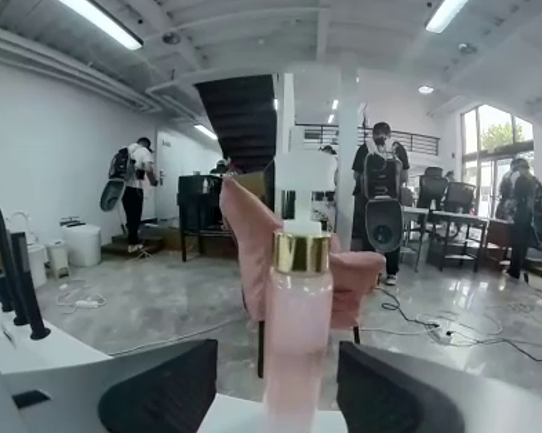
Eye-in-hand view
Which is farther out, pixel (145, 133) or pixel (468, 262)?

Pixel (145, 133).

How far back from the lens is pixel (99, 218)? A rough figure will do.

Approximately 10 ft.

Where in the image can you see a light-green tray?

No light-green tray in view, so I can't say.

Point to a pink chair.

(250, 232)

